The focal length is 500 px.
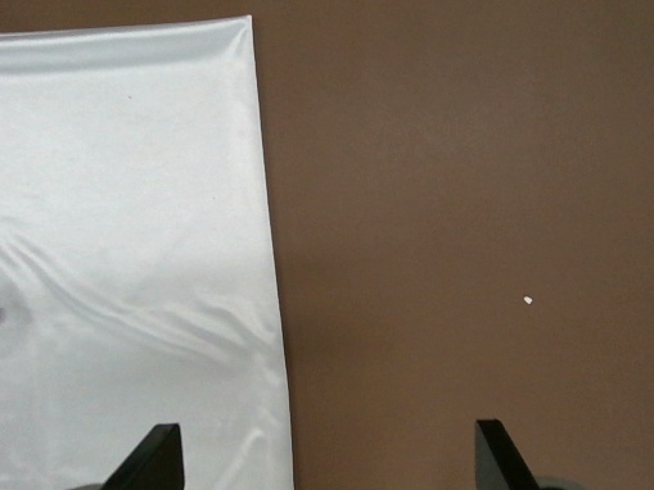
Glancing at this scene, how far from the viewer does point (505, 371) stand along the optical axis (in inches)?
23.40

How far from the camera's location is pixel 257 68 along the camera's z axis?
0.57 metres

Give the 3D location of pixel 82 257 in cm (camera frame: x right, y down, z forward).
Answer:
(-28.9, 1.5, 61.0)

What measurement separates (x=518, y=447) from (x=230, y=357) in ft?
1.23

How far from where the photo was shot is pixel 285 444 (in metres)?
0.62

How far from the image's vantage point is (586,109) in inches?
21.88

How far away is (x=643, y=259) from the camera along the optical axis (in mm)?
570

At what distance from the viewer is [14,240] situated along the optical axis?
0.61 meters

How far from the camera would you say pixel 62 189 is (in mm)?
603

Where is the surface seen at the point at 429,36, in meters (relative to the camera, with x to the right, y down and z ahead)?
(0.117, -0.238, 0.559)

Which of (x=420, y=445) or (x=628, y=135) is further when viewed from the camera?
(x=420, y=445)

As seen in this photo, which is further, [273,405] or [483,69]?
[273,405]

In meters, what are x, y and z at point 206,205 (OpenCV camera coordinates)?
(-0.141, -0.046, 0.595)

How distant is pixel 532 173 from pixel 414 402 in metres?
0.31

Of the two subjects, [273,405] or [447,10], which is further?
[273,405]

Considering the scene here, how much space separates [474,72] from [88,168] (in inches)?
18.22

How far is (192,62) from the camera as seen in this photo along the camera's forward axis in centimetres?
57.8

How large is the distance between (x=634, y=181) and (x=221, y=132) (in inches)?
19.20

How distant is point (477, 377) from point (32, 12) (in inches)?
26.39

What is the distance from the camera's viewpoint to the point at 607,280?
575 millimetres

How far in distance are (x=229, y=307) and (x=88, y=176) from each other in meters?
0.23
